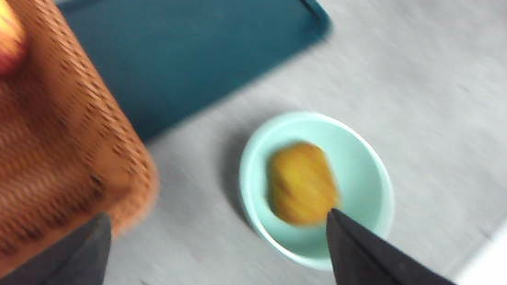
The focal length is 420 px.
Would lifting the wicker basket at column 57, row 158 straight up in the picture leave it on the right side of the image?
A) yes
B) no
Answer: B) no
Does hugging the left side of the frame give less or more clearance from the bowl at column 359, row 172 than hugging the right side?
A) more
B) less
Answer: A) more
